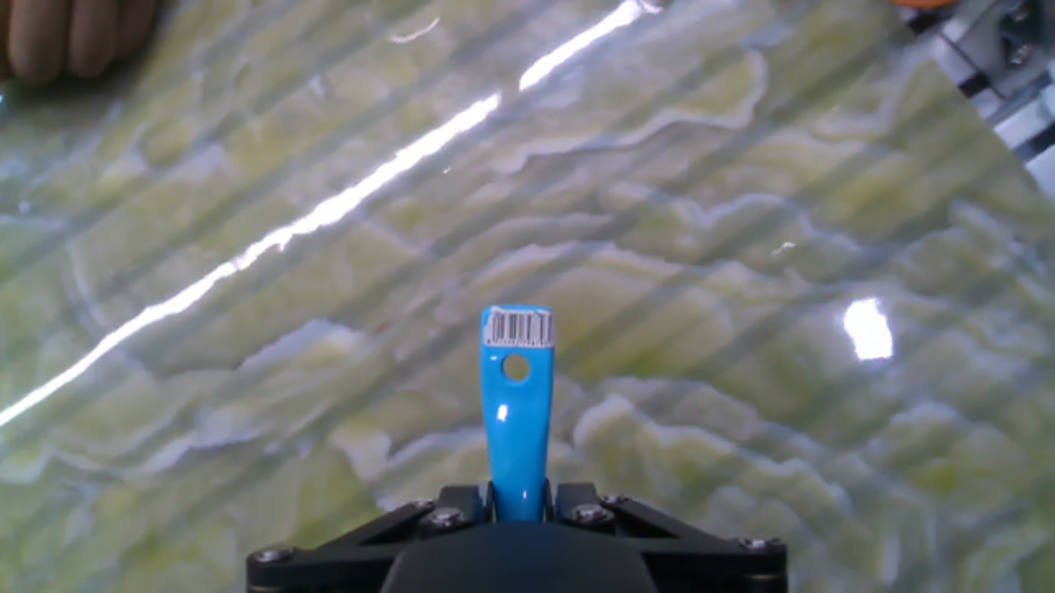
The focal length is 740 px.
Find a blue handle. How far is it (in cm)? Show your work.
Pixel: (515, 323)
Opposite edges: (483, 412), (549, 412)
Apparent size = 549 - 483 = 66 px
Real size ≈ 1.4 cm
Depth = focal length × real size / apparent size = 740 × 1.4 / 66 = 15.7 cm
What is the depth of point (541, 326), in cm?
16.2
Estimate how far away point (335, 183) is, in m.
0.38
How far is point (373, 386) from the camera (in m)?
0.35
